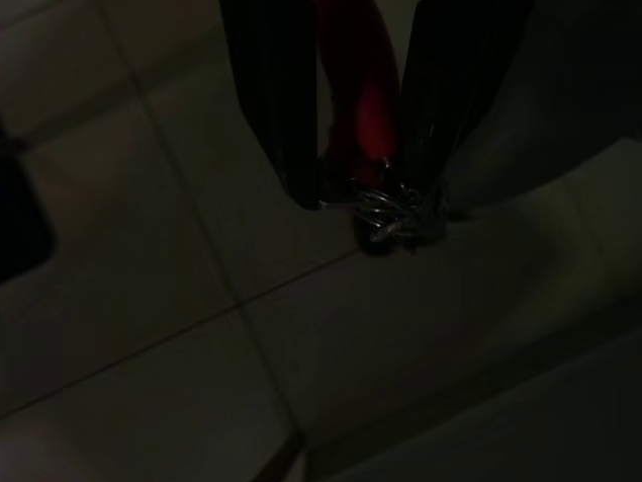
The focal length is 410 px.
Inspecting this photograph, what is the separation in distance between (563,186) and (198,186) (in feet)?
1.940

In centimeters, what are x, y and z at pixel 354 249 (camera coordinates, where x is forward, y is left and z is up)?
(66.5, -5.4, -1.4)

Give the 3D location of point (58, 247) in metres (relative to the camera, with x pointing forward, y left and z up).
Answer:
(0.685, 0.441, -0.011)

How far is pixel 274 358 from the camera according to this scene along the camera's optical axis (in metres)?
0.658

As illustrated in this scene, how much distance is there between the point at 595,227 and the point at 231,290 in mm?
602

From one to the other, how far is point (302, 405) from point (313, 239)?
0.866 ft

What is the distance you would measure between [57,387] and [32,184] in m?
0.341

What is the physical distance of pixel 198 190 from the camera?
0.683 meters

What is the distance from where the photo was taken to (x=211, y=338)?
0.664 m

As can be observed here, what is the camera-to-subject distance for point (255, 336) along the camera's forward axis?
0.662m

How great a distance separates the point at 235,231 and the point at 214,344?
0.611ft

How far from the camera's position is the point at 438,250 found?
659mm

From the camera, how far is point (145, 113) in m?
0.692

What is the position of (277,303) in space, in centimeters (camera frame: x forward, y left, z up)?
(66.5, 7.0, -10.1)

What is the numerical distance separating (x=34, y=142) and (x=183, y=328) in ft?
1.344

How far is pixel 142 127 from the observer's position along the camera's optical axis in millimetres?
691

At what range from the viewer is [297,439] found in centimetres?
65.2

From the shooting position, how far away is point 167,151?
27.08 inches
